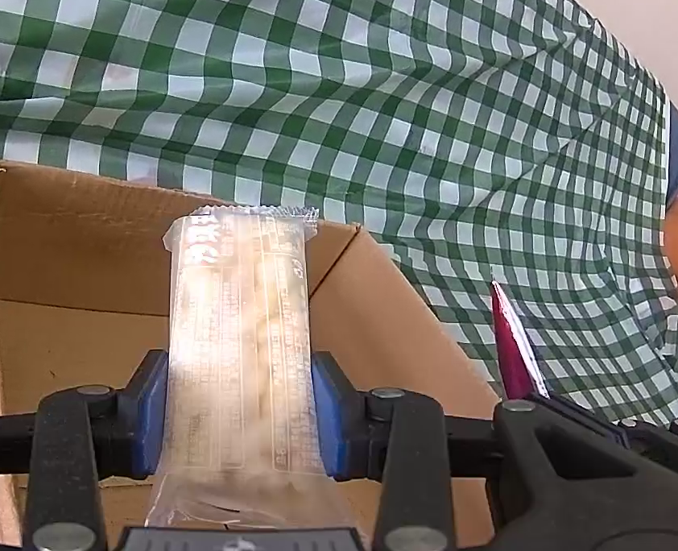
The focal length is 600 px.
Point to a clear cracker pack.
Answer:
(240, 328)

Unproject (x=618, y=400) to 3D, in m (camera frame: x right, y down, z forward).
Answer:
(0.424, 0.192, 0.820)

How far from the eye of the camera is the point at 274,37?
57.1 centimetres

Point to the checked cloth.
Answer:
[179,6]

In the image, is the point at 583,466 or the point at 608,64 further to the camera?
the point at 608,64

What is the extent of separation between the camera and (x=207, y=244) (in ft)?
0.538

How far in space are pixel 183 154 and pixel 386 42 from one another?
0.268 m

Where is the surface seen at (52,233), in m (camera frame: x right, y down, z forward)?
(-0.165, -0.023, 0.319)

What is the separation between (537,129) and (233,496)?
0.887 m

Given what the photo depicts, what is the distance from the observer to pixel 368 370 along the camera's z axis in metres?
0.434

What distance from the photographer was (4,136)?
45.8 centimetres

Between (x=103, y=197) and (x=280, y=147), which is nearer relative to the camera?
(x=103, y=197)

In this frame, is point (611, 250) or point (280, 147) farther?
point (611, 250)

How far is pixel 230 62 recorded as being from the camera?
1.808 feet

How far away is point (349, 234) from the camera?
449 millimetres

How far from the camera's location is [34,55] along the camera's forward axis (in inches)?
16.94

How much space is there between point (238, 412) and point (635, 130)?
1229mm

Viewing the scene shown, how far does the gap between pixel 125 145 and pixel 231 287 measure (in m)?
0.441

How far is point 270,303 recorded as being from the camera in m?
0.156
